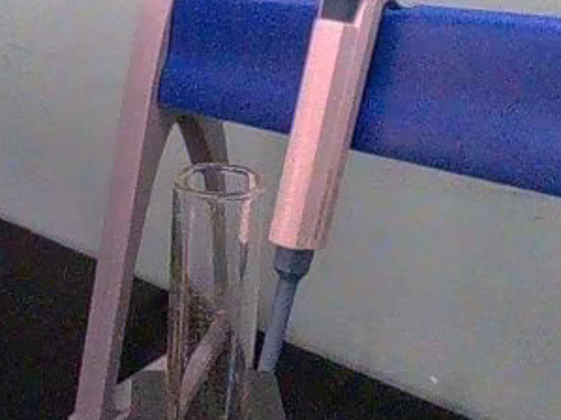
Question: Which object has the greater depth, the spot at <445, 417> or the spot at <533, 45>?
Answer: the spot at <445, 417>

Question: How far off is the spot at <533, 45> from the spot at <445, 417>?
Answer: 277 mm

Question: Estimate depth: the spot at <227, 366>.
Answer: 136 mm

